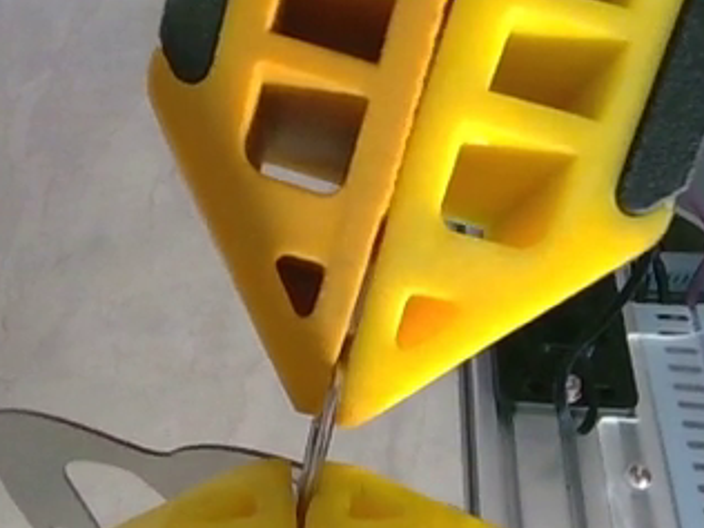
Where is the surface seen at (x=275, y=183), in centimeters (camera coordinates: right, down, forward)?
(-0.7, -0.8, 8.1)

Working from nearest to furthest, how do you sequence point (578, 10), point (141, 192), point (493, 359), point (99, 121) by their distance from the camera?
point (578, 10) < point (493, 359) < point (141, 192) < point (99, 121)

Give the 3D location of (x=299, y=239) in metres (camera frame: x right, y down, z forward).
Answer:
(-0.005, -0.002, 0.083)

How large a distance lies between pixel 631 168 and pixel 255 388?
388mm

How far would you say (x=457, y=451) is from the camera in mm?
440

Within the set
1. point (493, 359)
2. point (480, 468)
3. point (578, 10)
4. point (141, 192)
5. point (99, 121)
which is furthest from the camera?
point (99, 121)

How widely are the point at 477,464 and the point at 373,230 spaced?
373 millimetres

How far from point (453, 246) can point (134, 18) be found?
0.61 m

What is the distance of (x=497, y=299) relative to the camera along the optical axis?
85mm

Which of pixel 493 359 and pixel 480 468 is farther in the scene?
pixel 493 359

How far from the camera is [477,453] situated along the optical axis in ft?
1.44

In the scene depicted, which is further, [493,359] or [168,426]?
[493,359]

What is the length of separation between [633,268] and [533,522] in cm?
16.2

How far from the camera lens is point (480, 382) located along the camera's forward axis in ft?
1.52

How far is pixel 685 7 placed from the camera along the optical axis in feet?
0.26

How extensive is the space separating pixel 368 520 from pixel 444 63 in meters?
0.04

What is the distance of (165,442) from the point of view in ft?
1.43

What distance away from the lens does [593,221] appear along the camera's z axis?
0.271ft

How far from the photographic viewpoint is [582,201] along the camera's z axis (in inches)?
3.23

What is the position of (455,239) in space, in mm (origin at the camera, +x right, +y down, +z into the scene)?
(10, -2, 83)

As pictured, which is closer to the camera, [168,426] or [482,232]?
[482,232]

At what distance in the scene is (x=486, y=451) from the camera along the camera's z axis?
1.448 feet
